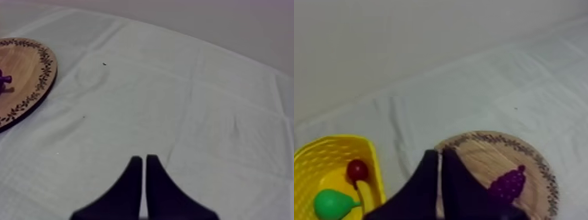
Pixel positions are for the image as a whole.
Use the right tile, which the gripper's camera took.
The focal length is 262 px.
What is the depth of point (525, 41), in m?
0.863
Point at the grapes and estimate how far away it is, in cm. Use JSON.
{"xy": [509, 184], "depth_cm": 51.2}
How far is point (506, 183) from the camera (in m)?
0.515
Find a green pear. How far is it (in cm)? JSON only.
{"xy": [332, 205], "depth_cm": 44.7}
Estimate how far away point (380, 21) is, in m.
0.611
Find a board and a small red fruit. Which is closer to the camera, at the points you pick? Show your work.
Board: at (484, 159), depth ≈ 57.7 cm
Small red fruit: at (357, 169), depth ≈ 52.2 cm
Depths: 52.2 < 57.7
Closer to the camera: small red fruit
